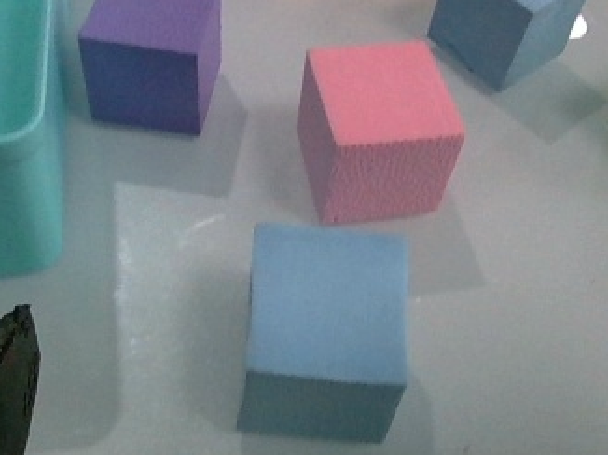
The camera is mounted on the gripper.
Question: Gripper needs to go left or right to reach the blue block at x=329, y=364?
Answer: My answer: right.

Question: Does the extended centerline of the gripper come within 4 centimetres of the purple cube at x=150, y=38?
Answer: Nope

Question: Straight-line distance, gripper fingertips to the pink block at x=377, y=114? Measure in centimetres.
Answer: 23.0 centimetres.

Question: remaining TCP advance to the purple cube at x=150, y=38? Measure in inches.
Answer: 9.8 inches forward.

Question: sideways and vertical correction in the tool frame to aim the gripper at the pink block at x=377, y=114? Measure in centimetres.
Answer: The alignment correction needed for the pink block at x=377, y=114 in the end effector's frame is 4.7 centimetres right and 8.2 centimetres down.

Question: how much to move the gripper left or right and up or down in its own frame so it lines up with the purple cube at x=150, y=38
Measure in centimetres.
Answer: Move the gripper 5.6 centimetres left and 6.3 centimetres down.

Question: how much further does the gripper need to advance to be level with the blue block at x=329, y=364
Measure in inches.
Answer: I'd say 4.0 inches.

